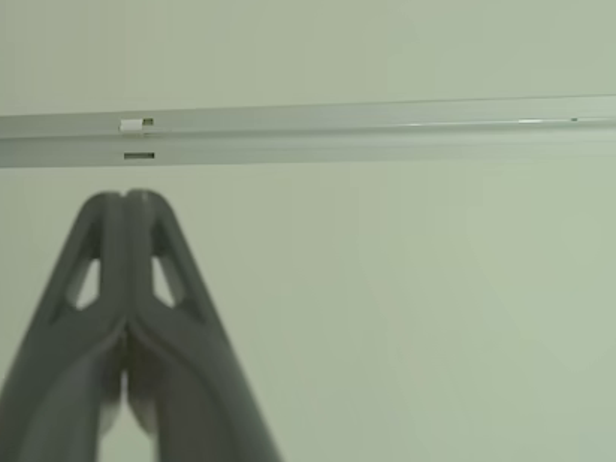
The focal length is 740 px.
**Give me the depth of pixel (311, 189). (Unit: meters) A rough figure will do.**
about 0.85 m

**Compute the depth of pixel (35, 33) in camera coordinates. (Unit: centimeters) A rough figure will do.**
about 68 cm

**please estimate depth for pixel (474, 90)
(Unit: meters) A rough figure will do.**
about 0.81 m

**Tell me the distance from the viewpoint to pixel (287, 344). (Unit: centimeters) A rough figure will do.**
about 99 cm

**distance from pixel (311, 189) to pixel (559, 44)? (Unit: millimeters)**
about 280 mm

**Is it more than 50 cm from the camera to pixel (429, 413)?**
yes

